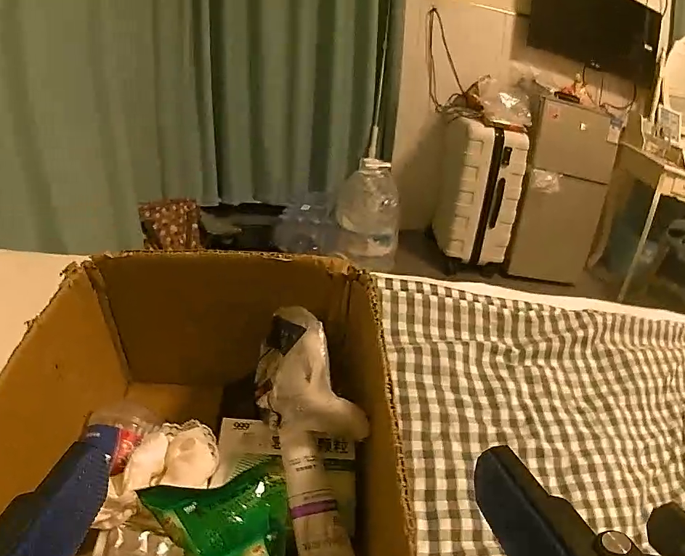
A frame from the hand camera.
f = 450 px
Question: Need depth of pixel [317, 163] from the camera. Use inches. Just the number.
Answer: 82

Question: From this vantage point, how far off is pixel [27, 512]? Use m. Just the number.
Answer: 0.06

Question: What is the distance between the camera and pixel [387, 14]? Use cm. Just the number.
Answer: 171

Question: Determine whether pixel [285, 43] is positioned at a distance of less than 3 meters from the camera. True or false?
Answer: true

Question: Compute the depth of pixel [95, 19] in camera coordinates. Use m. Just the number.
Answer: 0.93

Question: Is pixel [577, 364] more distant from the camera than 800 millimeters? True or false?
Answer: false

